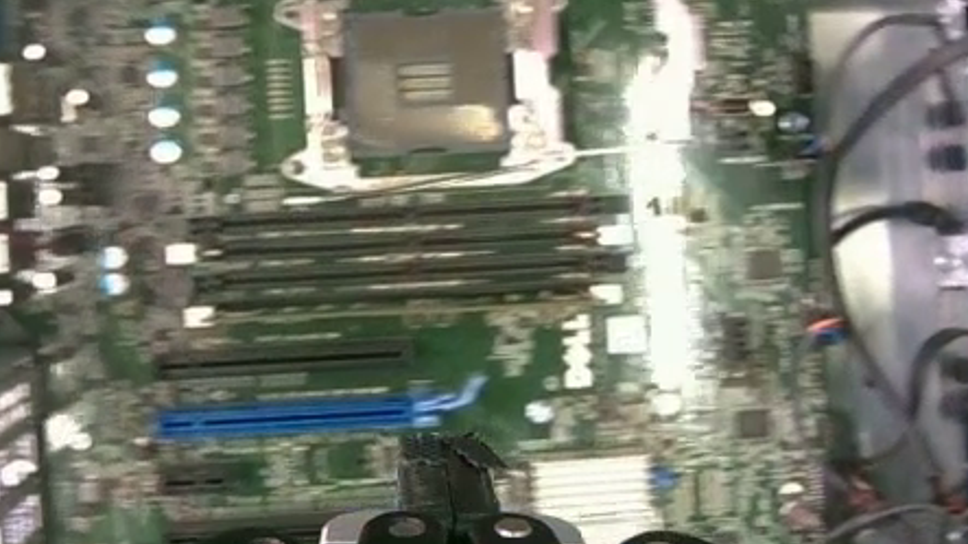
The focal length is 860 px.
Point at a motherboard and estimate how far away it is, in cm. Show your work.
Position in the image: (429, 134)
Edge pixels: (35, 217), (803, 197)
Span in the image = sqrt((803 - 35)**2 + (217 - 197)**2) = 768 px
Physical span ~ 27.6 cm
Depth = focal length * physical span / span in the image = 860 * 27.6 / 768 = 30.9 cm
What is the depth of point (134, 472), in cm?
30.5
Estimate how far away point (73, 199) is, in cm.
30.2
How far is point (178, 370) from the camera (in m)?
0.296
